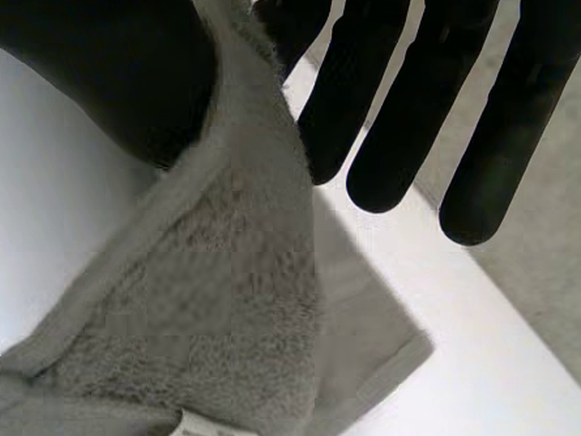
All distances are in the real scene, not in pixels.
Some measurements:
Please determine how far apart pixel (507, 20) and pixel (114, 162) are. Roughly is fine. -> 46 centimetres
Estimate the real-world distance between pixel (563, 170) and pixel (559, 295). Roughly is fine. -> 15 centimetres
Where along the depth axis is pixel (114, 162), counting from the camera? Roughly is fine. -> 31 centimetres
is pixel (507, 413) further away than 30 centimetres from cam -> yes
Which is closest to the camera between pixel (505, 180) and pixel (507, 20)? -> pixel (505, 180)
